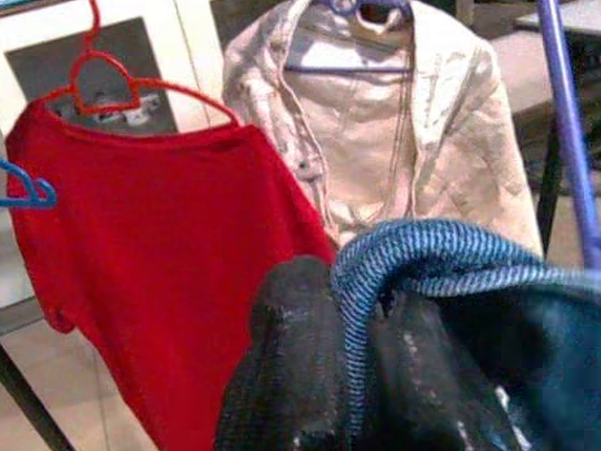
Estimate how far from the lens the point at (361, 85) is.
61.8 cm
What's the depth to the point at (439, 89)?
57.7 cm
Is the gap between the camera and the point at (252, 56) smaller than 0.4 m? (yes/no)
no
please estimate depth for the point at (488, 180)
64.3 cm
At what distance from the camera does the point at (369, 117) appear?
63.1 cm
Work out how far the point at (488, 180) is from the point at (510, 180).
2.6 cm
